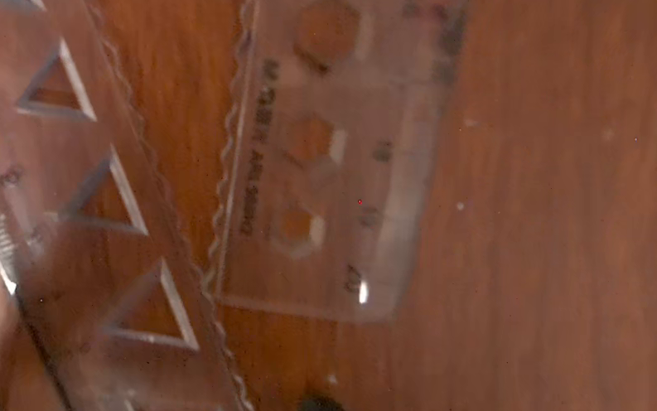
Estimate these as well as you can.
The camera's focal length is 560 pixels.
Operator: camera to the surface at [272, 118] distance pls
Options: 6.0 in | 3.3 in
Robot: 3.3 in
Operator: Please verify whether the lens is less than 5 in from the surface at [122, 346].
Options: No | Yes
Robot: Yes
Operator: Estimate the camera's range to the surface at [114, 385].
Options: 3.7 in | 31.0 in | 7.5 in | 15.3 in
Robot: 3.7 in
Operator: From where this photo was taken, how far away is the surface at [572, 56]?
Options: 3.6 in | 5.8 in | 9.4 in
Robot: 3.6 in
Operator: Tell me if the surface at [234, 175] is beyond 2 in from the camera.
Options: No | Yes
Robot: Yes
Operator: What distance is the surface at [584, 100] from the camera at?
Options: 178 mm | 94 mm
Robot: 94 mm
